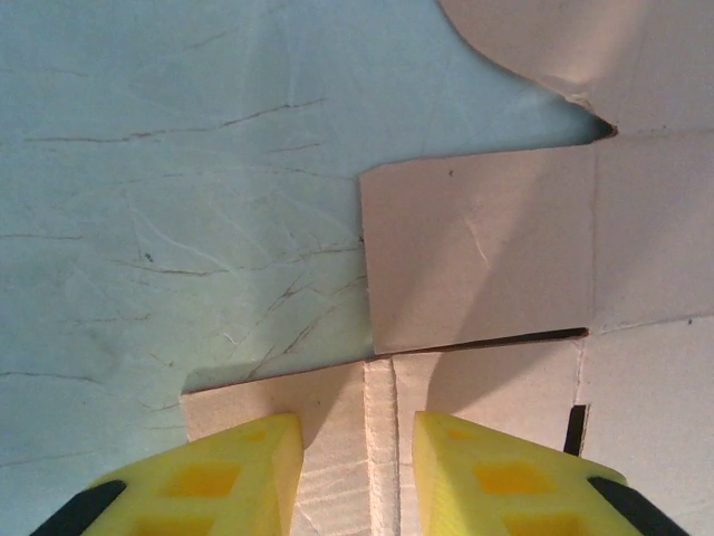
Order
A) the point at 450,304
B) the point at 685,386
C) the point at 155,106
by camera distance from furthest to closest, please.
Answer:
the point at 685,386 → the point at 450,304 → the point at 155,106

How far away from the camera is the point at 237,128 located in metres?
0.070

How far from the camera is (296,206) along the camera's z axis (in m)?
0.077

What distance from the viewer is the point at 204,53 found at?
6.5cm

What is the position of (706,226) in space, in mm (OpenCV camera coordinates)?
(75, -9, 92)

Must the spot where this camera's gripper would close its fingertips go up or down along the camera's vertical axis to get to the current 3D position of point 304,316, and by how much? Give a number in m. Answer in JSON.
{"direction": "up", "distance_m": 0.026}

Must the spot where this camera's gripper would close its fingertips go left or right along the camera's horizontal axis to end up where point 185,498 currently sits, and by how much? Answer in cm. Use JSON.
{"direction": "left", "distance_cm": 2.4}

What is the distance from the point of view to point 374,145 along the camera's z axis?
0.076 meters

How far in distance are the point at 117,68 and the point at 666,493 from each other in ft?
0.558

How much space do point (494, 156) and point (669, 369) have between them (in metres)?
0.072

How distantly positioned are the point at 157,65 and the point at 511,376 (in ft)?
0.295

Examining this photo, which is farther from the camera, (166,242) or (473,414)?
(473,414)

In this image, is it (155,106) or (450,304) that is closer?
(155,106)

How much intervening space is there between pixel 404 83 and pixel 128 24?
4.2cm

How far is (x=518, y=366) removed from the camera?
3.77 inches

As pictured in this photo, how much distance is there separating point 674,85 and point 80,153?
0.106m

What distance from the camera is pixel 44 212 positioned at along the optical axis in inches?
2.66

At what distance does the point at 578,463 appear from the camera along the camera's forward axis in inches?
2.64

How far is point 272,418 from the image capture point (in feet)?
0.279

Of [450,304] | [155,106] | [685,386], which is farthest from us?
[685,386]

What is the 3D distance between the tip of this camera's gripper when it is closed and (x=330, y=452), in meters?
0.010

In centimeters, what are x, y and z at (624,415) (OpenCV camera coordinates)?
(6.9, 3.7, 10.9)

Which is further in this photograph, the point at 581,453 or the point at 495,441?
the point at 581,453

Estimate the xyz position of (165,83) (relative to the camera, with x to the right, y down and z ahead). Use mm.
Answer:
(-28, -28, 65)

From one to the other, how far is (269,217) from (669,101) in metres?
0.080

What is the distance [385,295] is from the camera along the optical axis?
8.5cm

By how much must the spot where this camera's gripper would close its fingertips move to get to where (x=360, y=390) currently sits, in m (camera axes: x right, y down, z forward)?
(0.001, -0.009, 0.001)
